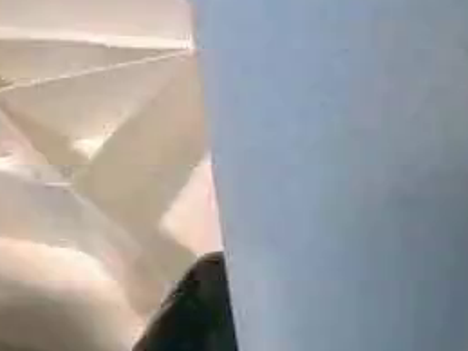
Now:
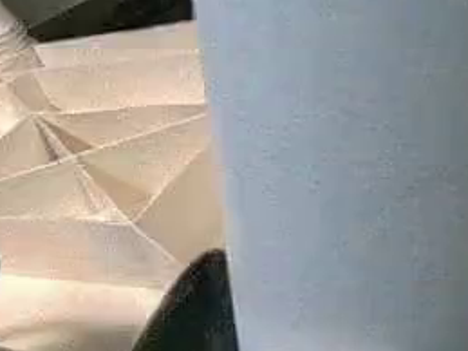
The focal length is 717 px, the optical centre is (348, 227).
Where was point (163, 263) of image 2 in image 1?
[101, 227]
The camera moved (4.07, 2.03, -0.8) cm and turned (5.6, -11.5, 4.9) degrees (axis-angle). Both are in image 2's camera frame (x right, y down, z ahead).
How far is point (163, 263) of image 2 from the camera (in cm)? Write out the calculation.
In image 1: (101, 227)
Lens distortion: small
With the camera's turn undone = (101, 227) rotated by (-5.6, 11.5, -4.9) degrees = (256, 310)
Parallax in x = 256 − 163 = 93 px
Pixels from centre = 256 − 348 = -92 px
Depth = (focal length × move right − pixels from centre × move ahead) ÷ parallax = (717 × 4.07 − (-92) × (-0.8)) ÷ 93 = (2918.19 − 73.6) ÷ 93 = 2844.59 ÷ 93 = 30.6 cm
